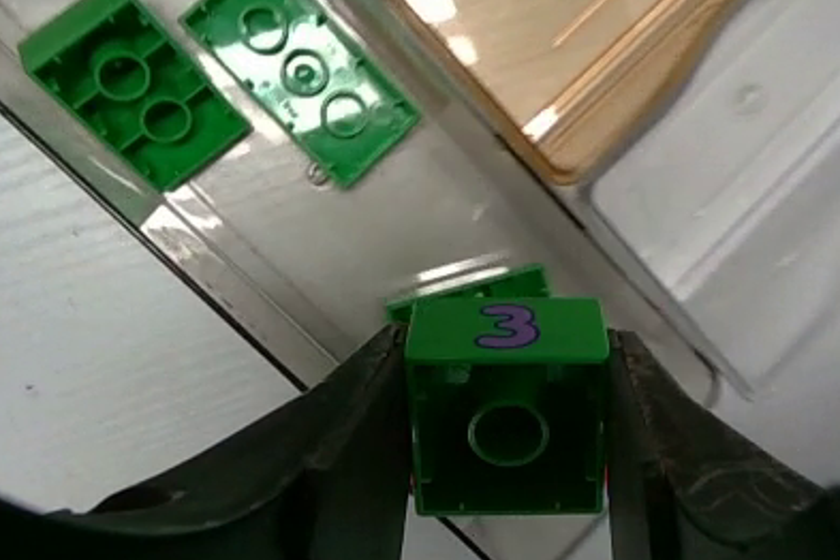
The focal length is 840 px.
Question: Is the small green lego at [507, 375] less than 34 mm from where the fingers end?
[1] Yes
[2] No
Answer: 1

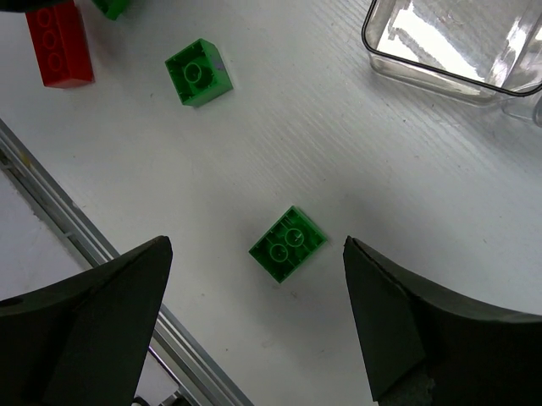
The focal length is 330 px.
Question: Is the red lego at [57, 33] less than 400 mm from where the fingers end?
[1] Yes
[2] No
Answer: 1

